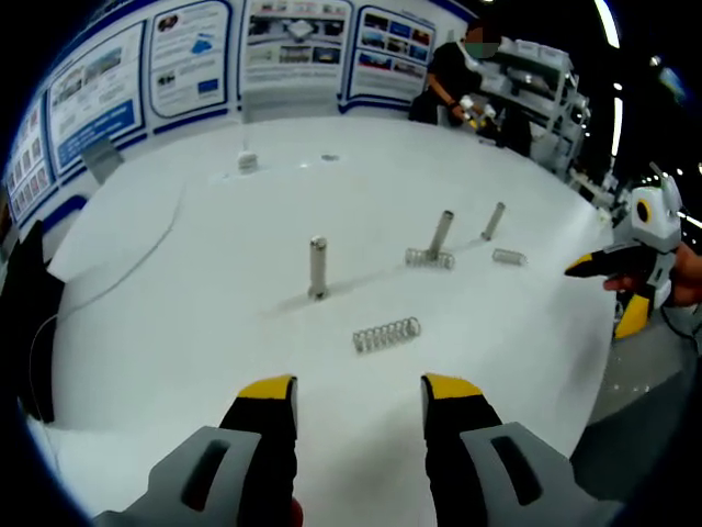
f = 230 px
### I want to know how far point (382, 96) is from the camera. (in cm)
191.1 centimetres

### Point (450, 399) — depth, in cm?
7.5 centimetres

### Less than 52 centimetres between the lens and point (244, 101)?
no

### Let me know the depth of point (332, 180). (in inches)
14.2 inches

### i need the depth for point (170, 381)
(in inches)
4.8 inches

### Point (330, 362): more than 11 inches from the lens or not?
no

